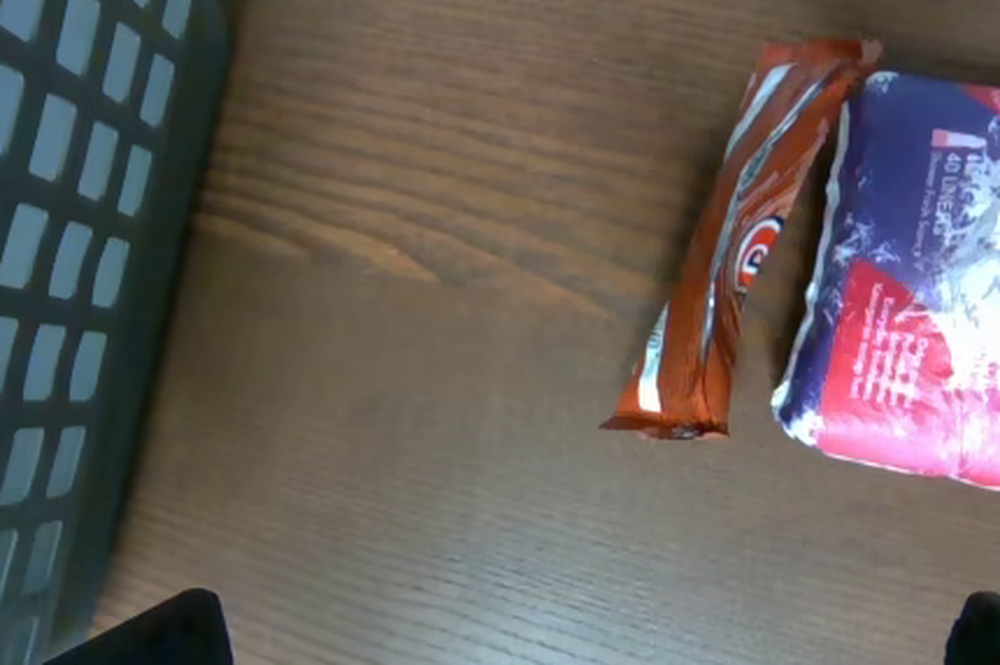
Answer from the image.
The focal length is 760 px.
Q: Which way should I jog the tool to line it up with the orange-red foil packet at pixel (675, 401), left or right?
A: right
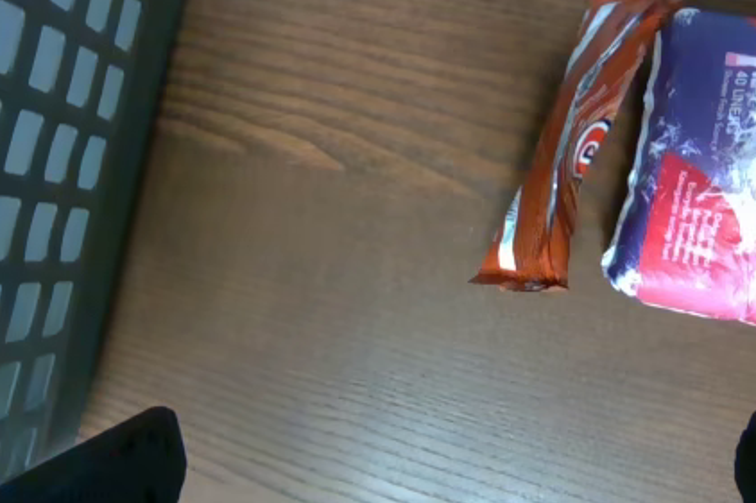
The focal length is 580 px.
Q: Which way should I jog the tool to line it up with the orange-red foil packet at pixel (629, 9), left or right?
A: right
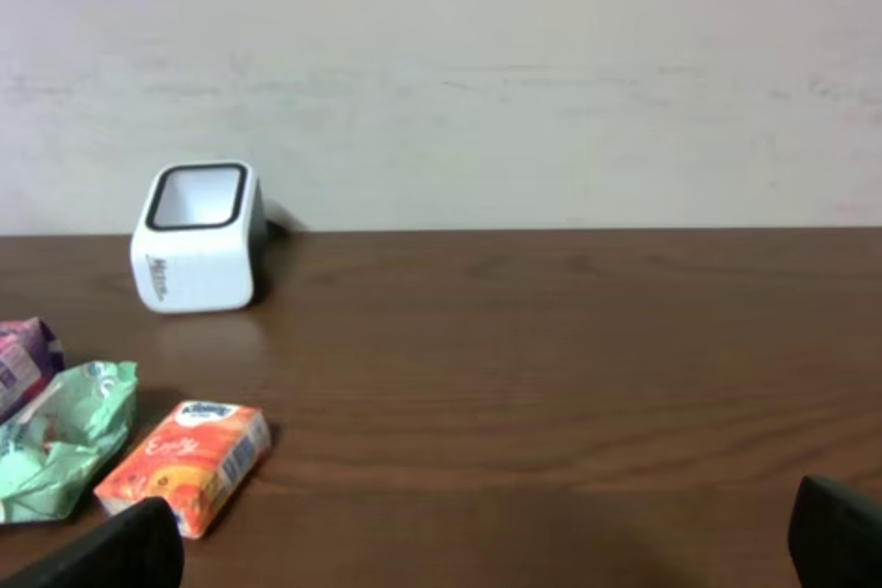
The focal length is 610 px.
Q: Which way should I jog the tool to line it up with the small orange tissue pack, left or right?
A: left
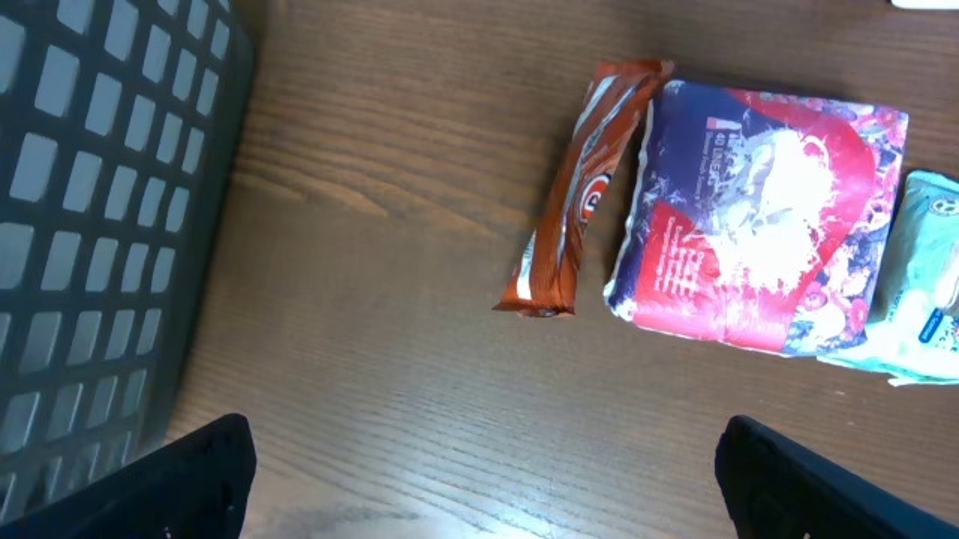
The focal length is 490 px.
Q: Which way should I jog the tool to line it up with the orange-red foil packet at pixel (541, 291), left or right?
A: right
